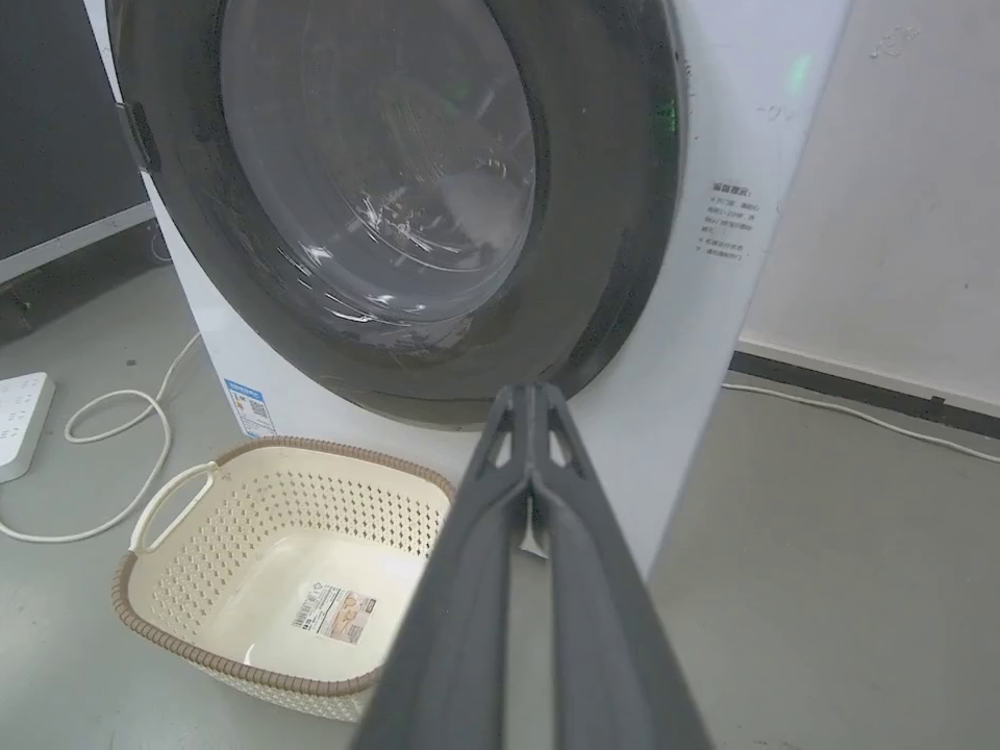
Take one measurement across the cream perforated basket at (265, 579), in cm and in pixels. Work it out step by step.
Real span ≈ 25.4 cm
Endpoints: (223, 680), (323, 443)
Span in the image = √((323 − 223)² + (680 − 443)²) = 257 px
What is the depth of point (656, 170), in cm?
27.0
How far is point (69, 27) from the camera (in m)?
0.878
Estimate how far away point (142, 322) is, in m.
1.055
